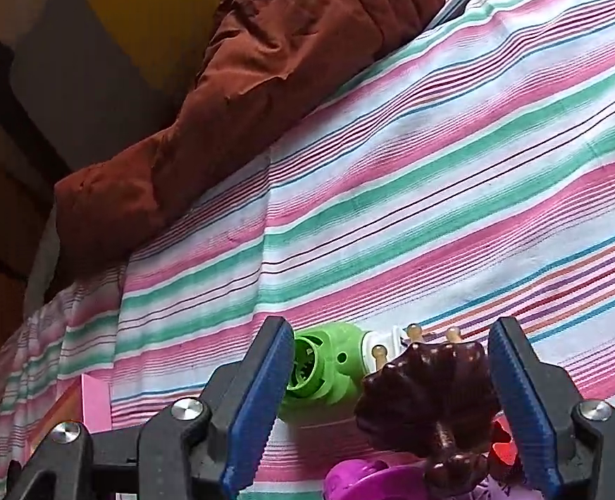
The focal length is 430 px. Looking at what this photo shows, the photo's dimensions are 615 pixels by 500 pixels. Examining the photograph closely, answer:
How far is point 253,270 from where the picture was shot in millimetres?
317

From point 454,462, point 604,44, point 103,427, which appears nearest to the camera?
point 454,462

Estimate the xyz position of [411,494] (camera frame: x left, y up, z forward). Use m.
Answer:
(-0.038, -0.101, 0.154)

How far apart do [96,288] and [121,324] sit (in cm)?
12.6

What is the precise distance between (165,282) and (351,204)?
0.651ft

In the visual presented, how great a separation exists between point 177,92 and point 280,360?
36.04 inches

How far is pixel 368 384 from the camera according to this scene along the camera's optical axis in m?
0.158

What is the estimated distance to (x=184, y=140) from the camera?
0.379 meters

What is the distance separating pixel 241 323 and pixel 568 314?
210 mm

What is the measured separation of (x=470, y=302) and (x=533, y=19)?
222 millimetres

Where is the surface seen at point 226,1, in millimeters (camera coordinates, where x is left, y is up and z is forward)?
(120, 319, 498)

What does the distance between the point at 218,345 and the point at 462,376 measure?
200 millimetres

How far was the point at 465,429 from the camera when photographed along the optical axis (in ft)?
0.486

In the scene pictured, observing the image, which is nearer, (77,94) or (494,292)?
(494,292)

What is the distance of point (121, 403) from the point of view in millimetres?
344

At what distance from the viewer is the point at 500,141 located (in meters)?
0.236

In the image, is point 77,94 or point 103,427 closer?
point 103,427

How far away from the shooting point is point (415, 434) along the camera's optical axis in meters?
0.155

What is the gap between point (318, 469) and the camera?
21.2 cm

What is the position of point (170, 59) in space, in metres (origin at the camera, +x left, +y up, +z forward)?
(0.310, 0.395, 0.838)

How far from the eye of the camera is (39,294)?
2.715 feet

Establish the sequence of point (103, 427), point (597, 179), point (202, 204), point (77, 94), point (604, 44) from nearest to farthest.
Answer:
point (597, 179), point (604, 44), point (103, 427), point (202, 204), point (77, 94)

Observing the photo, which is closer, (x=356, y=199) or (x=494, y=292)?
(x=494, y=292)
